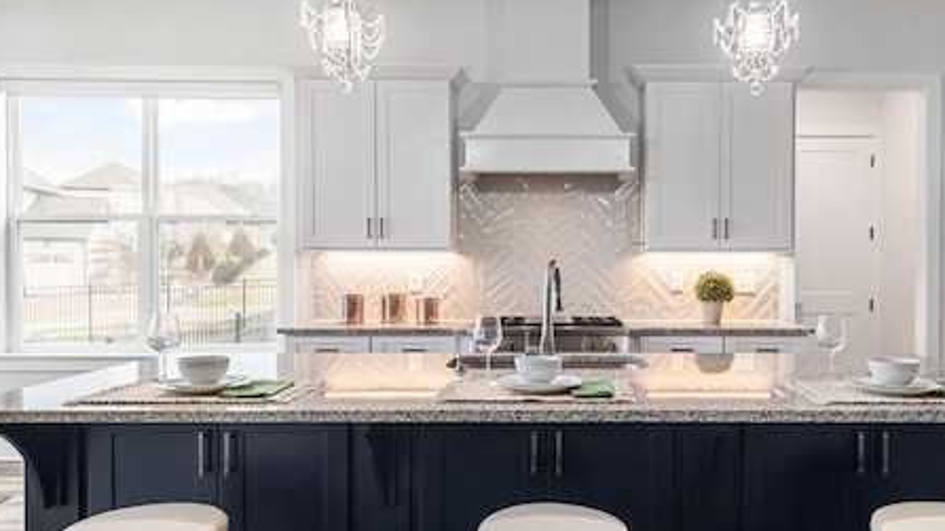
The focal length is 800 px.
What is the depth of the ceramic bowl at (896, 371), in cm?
224.8
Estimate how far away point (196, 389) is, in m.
2.20
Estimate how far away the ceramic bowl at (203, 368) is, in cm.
222.9
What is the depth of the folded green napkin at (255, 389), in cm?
224.2
